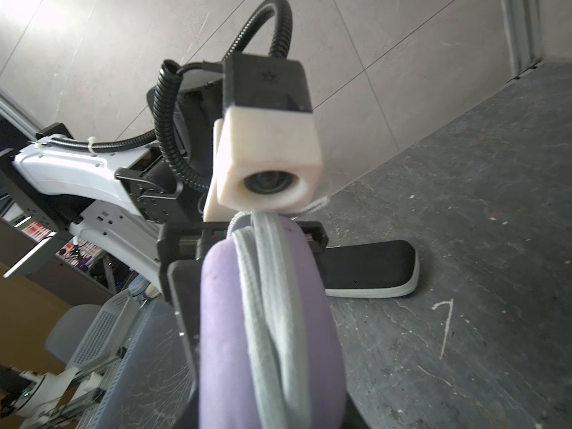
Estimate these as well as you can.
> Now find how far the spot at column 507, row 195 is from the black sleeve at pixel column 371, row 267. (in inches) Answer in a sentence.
The distance from the black sleeve at pixel column 371, row 267 to the spot at column 507, row 195 is 8 in.
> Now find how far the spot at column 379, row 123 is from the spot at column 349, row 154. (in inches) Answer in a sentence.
The distance from the spot at column 349, row 154 to the spot at column 379, row 123 is 4 in.
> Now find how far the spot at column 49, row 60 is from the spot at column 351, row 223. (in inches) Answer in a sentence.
The distance from the spot at column 351, row 223 to the spot at column 49, row 60 is 29 in.
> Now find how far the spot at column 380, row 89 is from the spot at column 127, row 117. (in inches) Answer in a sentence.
The distance from the spot at column 127, row 117 to the spot at column 380, row 89 is 24 in.
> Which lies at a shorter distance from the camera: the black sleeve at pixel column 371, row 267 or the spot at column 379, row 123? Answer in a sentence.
When the black sleeve at pixel column 371, row 267 and the spot at column 379, row 123 are compared by distance to the camera, the closer is the black sleeve at pixel column 371, row 267.
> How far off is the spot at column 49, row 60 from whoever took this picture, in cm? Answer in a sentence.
The camera sees the spot at column 49, row 60 at a depth of 51 cm.
